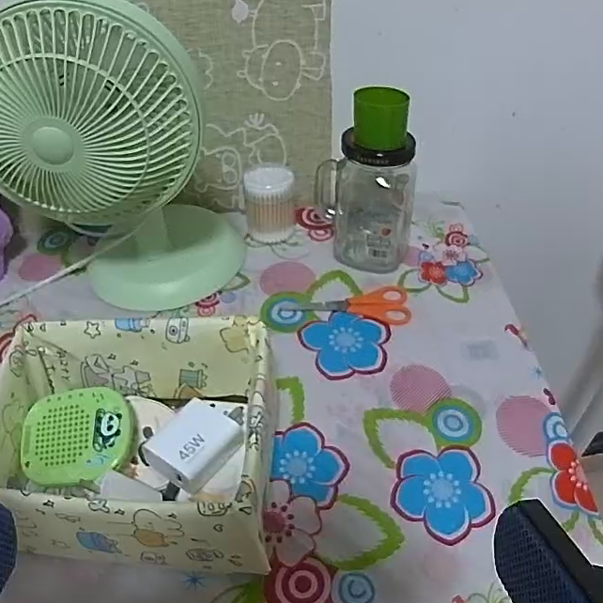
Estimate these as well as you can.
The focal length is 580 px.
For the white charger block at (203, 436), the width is 6 centimetres.
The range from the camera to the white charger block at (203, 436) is 40 centimetres.
